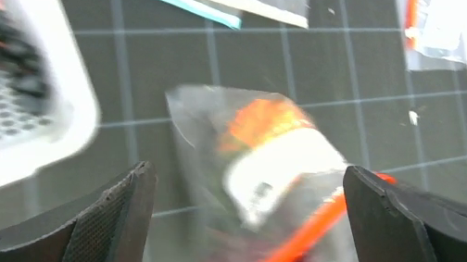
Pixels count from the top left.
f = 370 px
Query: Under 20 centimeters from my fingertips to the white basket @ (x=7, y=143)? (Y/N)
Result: N
